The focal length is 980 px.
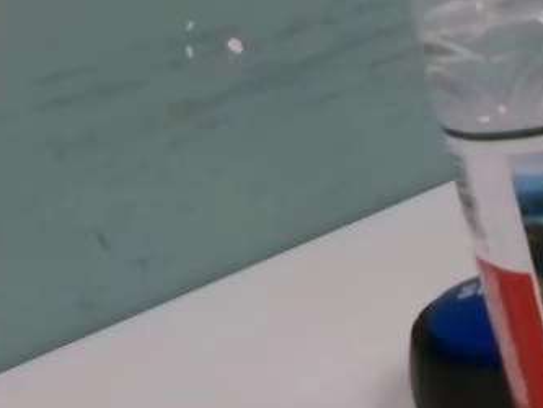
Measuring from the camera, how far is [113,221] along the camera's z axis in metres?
0.53

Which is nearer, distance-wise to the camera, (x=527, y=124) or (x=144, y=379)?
(x=527, y=124)

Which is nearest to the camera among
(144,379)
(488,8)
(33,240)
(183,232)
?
(488,8)

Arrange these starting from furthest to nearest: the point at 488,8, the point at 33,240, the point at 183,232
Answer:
the point at 183,232, the point at 33,240, the point at 488,8

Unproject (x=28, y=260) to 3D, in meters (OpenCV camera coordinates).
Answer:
(-0.130, 0.030, 0.518)

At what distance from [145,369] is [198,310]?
0.06 meters

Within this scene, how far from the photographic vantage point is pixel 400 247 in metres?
0.54

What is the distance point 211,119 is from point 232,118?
0.50 inches

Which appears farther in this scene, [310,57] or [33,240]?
[310,57]

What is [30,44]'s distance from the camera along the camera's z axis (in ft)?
1.64

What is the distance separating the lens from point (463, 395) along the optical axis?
1.093 ft

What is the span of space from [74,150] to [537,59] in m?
0.34

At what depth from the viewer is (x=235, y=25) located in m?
0.54

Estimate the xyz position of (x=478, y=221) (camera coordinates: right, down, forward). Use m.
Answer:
(0.052, 0.004, 0.247)

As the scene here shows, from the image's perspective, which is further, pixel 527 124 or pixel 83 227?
pixel 83 227

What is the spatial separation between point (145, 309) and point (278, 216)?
0.309ft

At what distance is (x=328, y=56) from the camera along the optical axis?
22.35 inches

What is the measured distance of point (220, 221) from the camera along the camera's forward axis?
55.9 cm

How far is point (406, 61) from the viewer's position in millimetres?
589

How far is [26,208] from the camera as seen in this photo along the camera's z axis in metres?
0.51

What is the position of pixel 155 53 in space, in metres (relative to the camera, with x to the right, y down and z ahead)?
(-0.062, -0.081, 0.526)

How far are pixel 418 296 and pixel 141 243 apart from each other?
16.1cm
